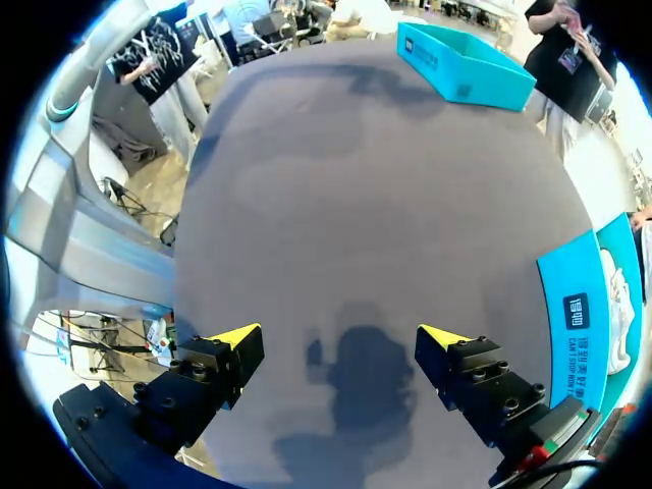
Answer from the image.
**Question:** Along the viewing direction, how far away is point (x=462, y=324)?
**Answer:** About 0.246 m

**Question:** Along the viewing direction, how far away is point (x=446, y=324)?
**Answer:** About 0.249 m

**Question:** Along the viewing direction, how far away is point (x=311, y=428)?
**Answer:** About 0.221 m

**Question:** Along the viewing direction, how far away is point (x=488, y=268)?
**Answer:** About 0.264 m

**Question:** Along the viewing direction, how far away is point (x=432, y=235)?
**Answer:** About 0.288 m

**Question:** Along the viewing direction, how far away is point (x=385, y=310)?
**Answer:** About 0.265 m

